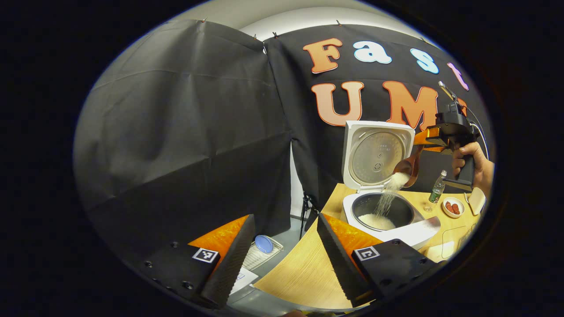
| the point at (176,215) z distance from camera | 0.372 m |
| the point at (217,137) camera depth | 0.522 m |
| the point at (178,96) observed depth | 0.353 m |
